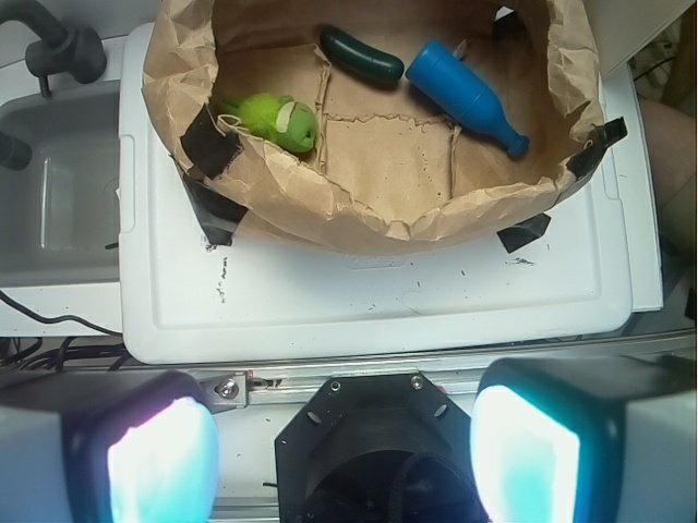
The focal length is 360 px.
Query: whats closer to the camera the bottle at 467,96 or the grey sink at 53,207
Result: the bottle
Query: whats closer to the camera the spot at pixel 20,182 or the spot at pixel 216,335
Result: the spot at pixel 216,335
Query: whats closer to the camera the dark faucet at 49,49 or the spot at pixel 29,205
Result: the dark faucet at 49,49
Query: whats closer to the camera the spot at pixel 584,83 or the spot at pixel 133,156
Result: the spot at pixel 584,83
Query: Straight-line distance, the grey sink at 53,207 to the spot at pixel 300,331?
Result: 31.9 cm
